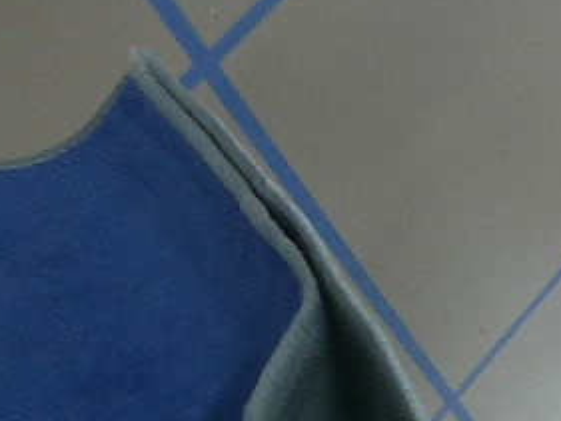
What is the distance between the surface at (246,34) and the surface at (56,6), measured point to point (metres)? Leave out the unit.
0.10
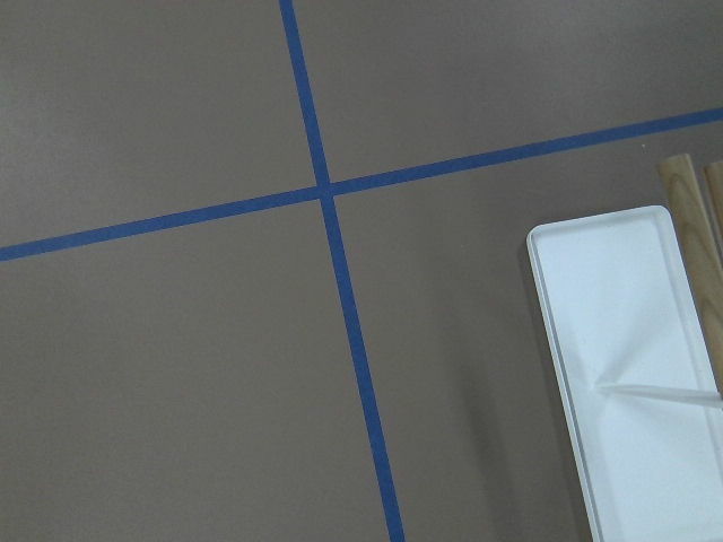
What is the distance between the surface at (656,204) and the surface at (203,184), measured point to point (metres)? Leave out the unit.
0.34
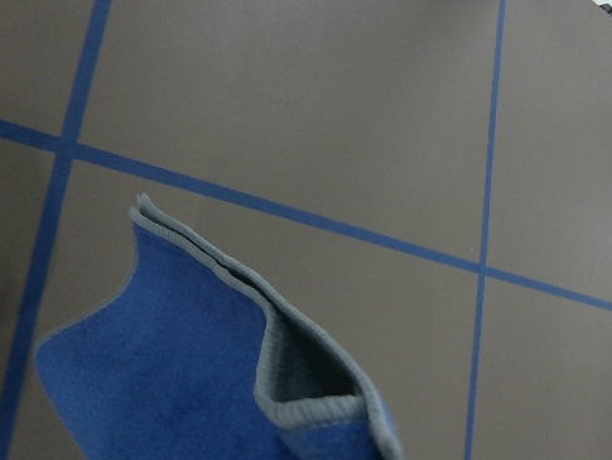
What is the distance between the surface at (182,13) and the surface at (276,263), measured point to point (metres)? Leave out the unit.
0.19
